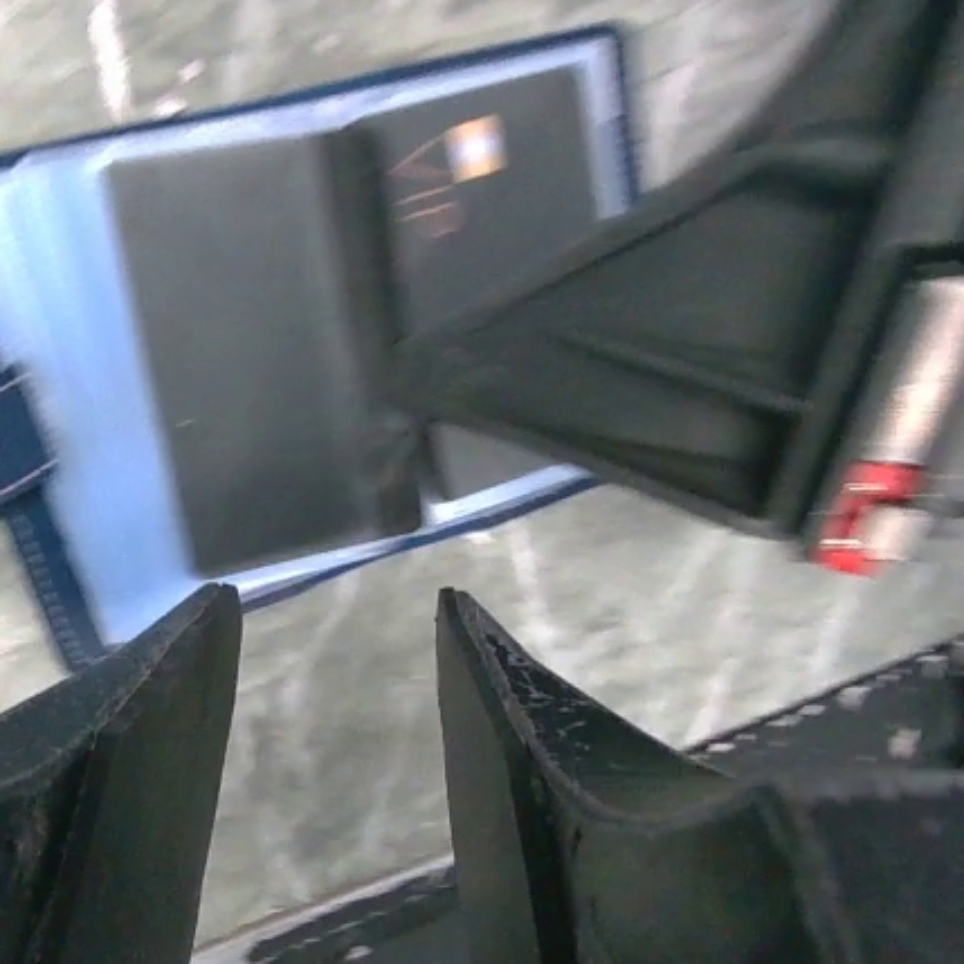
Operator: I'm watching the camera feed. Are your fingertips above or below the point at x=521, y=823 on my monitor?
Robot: The fingertips appear above the point at x=521, y=823 in the photo.
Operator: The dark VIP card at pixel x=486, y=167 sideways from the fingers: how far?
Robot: 2.2 centimetres to the right, roughly.
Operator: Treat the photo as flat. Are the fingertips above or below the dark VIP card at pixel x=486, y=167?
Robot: In the photo, the fingertips are below the dark VIP card at pixel x=486, y=167.
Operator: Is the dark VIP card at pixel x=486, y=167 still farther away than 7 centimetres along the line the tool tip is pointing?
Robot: yes
